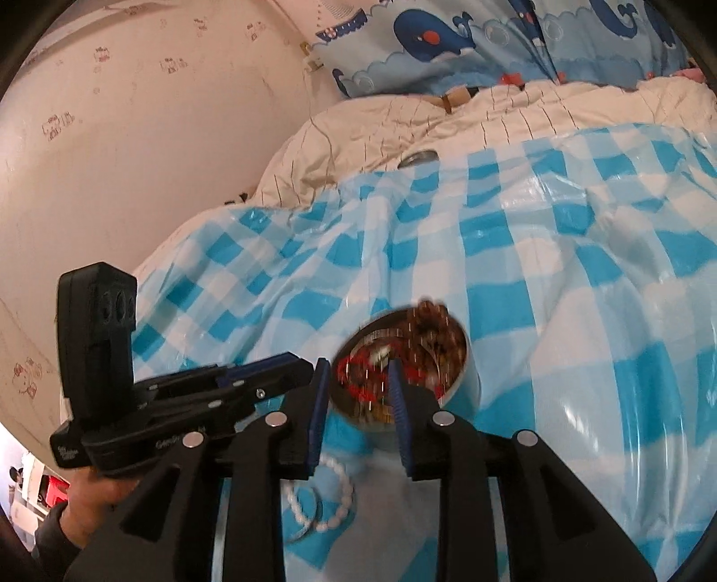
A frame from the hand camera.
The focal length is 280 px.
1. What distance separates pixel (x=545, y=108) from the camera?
39.6 cm.
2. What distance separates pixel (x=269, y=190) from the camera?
69.5 cm.
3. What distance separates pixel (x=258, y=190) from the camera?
73.2 cm.
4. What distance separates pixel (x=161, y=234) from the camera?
67.1 cm.
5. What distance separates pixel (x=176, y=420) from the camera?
9.0 cm.
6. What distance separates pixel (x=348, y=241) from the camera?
38.6 cm.
